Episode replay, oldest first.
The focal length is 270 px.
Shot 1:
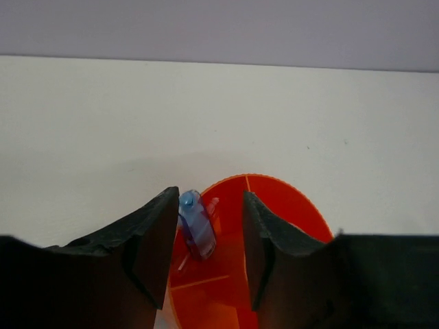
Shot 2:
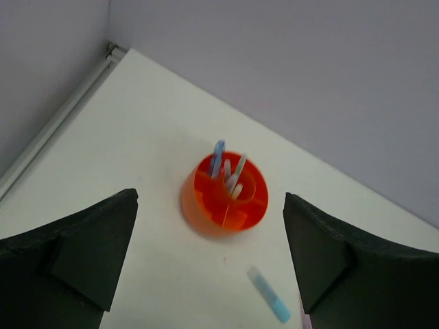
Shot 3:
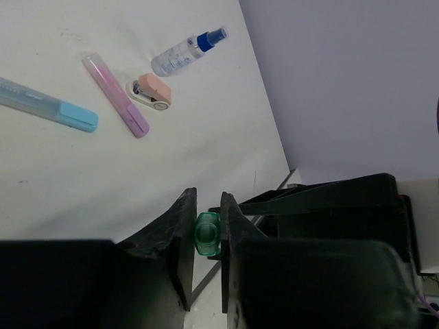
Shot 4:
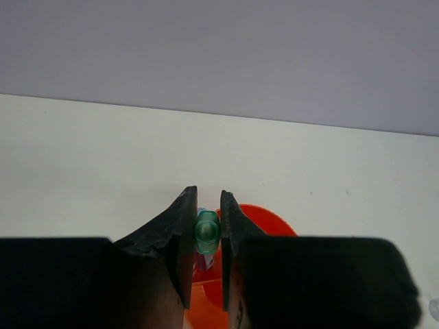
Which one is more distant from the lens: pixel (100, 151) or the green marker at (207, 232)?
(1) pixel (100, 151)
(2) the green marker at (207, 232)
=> 1
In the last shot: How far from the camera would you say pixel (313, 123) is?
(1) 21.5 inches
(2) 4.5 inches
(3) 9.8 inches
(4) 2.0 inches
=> 1
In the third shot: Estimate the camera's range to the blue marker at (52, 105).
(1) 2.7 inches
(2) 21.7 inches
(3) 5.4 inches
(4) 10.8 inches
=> 4
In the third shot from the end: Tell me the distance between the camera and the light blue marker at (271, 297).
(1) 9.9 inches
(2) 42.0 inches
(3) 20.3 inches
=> 3
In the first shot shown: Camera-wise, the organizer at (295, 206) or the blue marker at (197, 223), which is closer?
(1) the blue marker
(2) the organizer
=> 1
